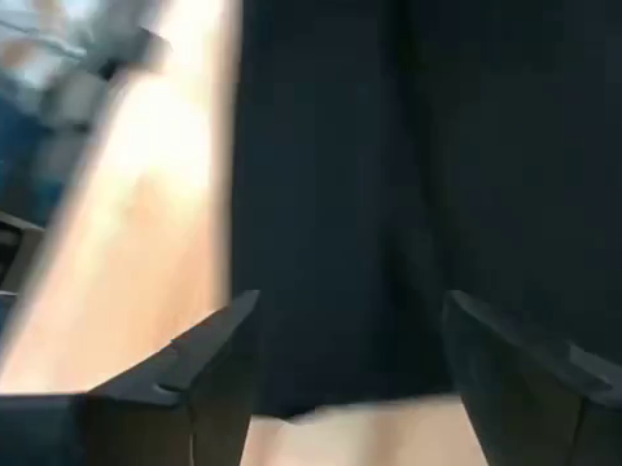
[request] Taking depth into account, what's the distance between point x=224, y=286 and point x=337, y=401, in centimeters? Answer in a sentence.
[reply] The actual distance between point x=224, y=286 and point x=337, y=401 is close to 7.6 cm.
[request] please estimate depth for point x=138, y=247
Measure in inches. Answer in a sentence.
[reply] From where the picture was taken, point x=138, y=247 is about 9.0 in away.
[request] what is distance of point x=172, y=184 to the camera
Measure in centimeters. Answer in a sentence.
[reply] Along the camera's viewing axis, point x=172, y=184 is 23.5 cm out.
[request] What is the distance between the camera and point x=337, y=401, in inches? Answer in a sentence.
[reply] Point x=337, y=401 appears at a camera distance of 6.2 in.
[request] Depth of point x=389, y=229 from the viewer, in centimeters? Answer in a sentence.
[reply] From the lens, point x=389, y=229 is about 17.3 cm away.
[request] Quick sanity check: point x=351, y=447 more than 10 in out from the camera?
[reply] no
